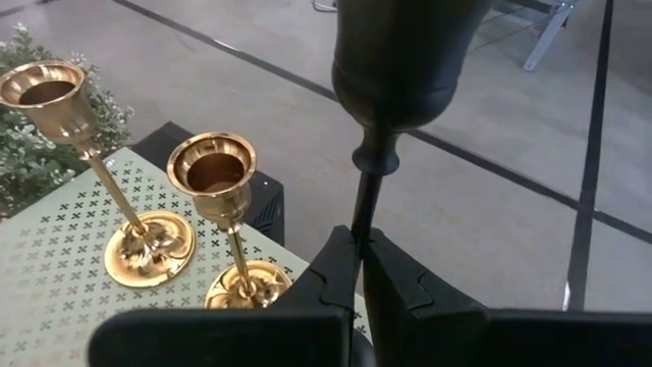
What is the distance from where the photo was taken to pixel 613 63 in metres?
2.465

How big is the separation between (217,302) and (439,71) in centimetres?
21.9

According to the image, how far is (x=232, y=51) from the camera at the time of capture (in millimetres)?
2041

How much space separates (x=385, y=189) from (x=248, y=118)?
0.779 m

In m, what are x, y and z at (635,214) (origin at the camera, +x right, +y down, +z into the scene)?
(1.463, 0.137, 1.553)

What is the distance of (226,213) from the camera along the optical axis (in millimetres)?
133

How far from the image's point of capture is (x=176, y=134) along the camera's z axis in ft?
3.385

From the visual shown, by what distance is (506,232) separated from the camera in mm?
1403

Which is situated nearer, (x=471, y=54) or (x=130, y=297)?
(x=130, y=297)

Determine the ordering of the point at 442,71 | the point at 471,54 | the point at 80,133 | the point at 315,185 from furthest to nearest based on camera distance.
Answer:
the point at 471,54
the point at 315,185
the point at 80,133
the point at 442,71

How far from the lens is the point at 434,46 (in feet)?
0.227

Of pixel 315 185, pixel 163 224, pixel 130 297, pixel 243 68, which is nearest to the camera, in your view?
pixel 130 297

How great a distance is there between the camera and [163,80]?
5.917 feet

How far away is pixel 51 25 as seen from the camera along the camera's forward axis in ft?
6.587

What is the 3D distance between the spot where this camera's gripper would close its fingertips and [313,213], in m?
1.269

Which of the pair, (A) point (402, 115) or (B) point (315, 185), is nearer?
(A) point (402, 115)

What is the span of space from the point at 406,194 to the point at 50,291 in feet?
4.480

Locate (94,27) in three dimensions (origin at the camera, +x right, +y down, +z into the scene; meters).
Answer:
(-1.456, -0.994, 2.052)

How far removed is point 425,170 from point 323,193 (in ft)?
1.696

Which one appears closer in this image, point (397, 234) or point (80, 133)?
point (80, 133)

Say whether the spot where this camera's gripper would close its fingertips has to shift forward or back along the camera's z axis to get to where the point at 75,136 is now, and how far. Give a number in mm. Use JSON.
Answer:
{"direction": "forward", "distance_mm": 46}

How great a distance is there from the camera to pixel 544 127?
1.888 meters

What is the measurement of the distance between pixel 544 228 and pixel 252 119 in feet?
4.782

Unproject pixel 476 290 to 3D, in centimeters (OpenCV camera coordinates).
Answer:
(55.8, 38.8, 122.4)

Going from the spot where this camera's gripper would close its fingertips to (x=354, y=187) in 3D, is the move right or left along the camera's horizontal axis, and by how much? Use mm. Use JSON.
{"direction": "right", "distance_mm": 113}

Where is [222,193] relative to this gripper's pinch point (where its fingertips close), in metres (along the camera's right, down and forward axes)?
(-0.048, -0.016, 0.009)

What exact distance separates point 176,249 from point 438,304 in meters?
0.244
